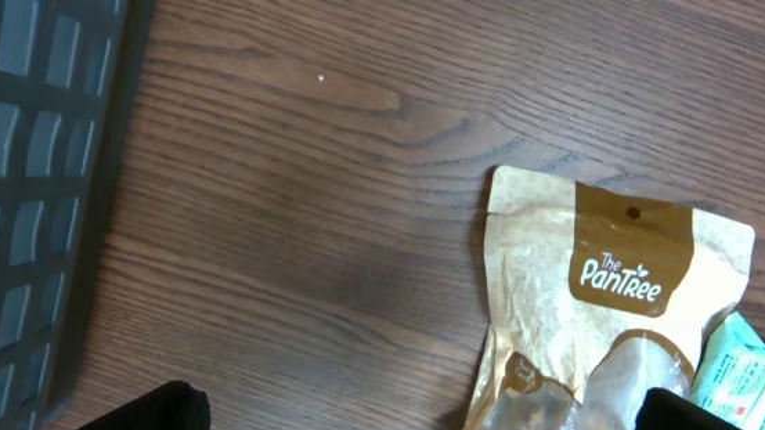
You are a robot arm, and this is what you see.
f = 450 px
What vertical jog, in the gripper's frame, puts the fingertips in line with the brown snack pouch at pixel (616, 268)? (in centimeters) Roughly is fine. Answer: 4 centimeters down.
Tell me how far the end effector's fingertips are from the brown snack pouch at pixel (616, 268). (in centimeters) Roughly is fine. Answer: 17 centimeters.
